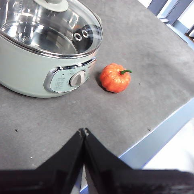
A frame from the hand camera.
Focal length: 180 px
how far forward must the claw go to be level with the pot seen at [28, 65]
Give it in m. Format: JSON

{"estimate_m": 0.199}

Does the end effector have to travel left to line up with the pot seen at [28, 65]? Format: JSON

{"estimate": true}

